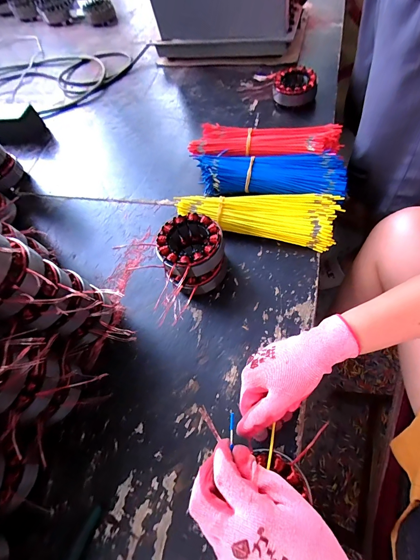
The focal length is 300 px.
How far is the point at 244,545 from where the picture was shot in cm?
20.0

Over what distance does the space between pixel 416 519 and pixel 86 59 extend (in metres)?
1.162

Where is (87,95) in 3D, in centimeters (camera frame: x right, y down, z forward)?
(-27.5, -42.6, 77.7)

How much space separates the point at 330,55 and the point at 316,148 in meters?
0.353

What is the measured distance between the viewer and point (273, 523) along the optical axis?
20.1cm

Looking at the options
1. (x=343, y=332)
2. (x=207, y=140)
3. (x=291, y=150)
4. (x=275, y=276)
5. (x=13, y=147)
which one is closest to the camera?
(x=343, y=332)

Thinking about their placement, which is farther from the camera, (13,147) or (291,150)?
(13,147)

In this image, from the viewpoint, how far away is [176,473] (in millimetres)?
328

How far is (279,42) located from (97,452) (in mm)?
840

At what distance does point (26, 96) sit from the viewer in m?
0.831

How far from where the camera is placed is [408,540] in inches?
11.21

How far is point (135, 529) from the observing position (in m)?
0.313

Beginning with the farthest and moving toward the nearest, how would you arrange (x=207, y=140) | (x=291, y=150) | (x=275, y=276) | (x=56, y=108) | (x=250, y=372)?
1. (x=56, y=108)
2. (x=207, y=140)
3. (x=291, y=150)
4. (x=275, y=276)
5. (x=250, y=372)

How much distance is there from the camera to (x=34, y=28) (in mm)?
1020

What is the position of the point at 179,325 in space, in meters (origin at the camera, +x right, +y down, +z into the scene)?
(-0.039, 0.068, 0.425)

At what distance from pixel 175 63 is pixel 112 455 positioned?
2.785 ft

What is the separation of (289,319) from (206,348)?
0.119m

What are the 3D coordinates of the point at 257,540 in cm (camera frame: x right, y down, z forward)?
(3.5, 18.8, 19.7)

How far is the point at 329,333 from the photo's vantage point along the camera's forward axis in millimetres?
266

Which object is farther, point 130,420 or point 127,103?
point 127,103

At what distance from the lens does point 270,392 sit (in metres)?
0.273

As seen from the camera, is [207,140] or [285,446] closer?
[285,446]

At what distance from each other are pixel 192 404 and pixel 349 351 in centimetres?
20.3
